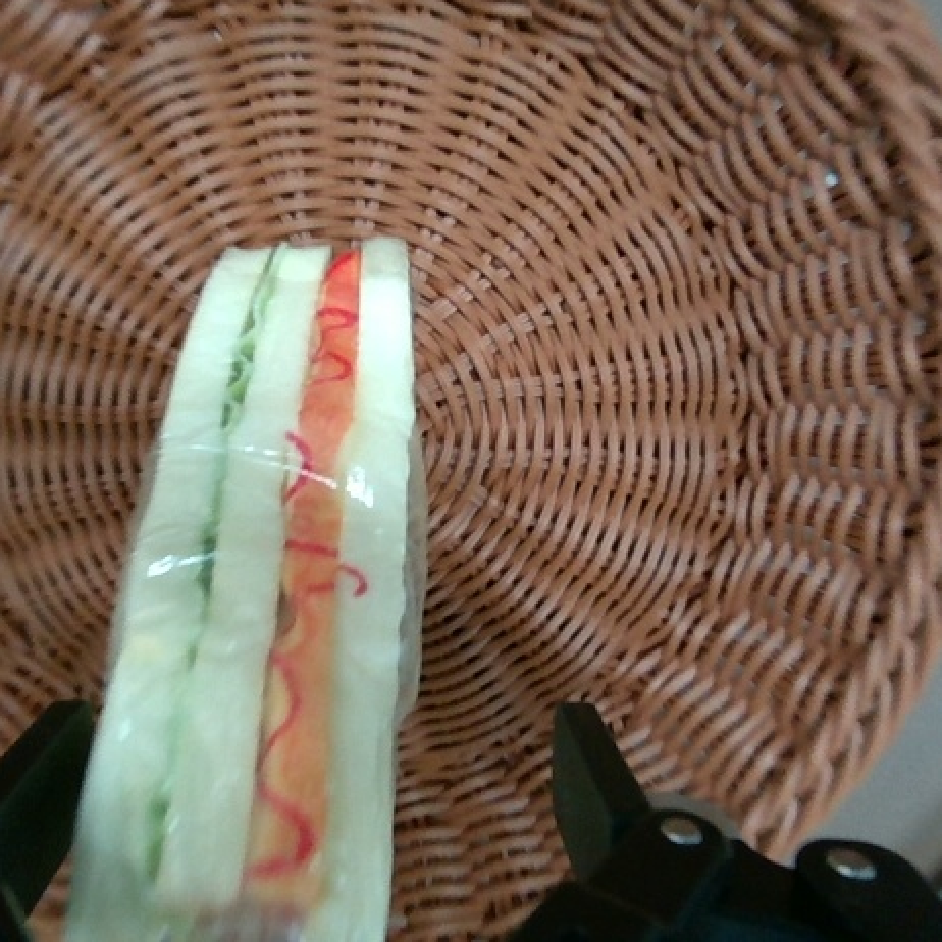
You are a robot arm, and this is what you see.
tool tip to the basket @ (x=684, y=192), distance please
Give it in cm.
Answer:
16
